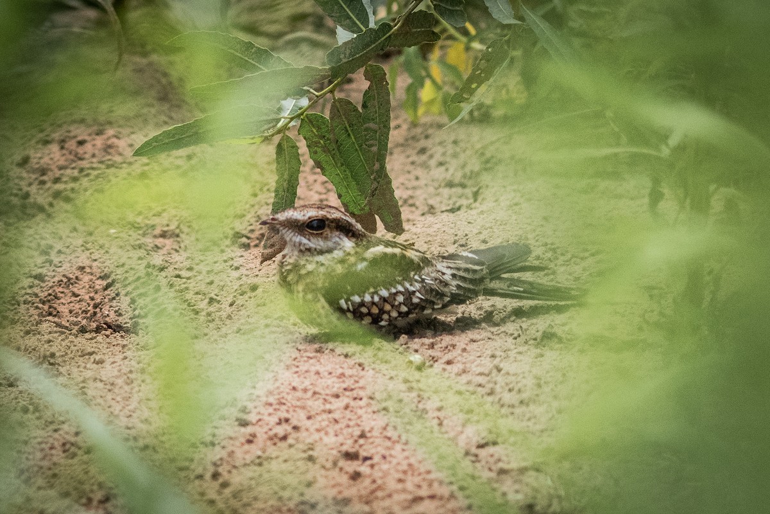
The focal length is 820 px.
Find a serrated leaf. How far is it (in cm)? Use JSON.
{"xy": [212, 130], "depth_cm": 41.2}
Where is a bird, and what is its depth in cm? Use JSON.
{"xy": [391, 270], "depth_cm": 53.3}
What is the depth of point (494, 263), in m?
0.543
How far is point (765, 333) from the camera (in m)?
0.269
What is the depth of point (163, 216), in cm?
62.6
